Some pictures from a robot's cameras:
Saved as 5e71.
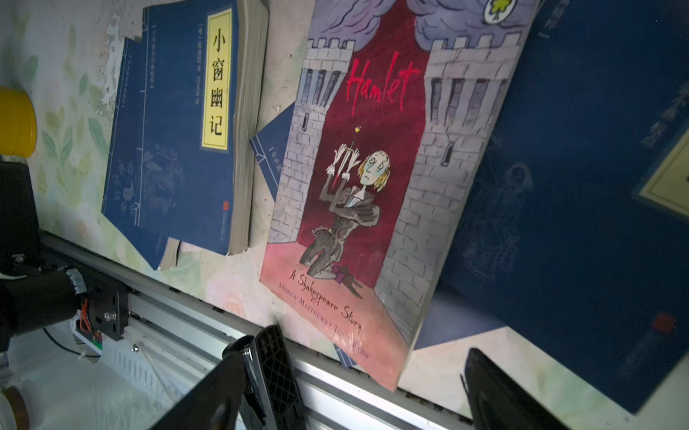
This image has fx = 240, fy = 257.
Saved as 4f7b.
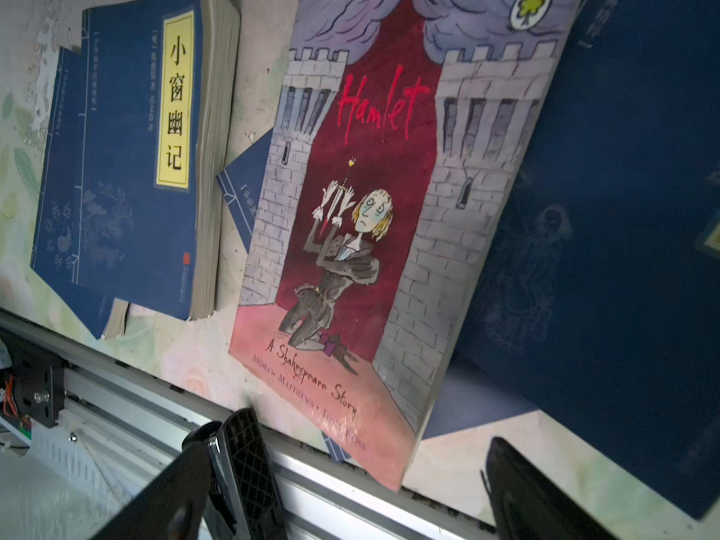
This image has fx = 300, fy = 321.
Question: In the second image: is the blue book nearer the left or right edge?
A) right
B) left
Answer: A

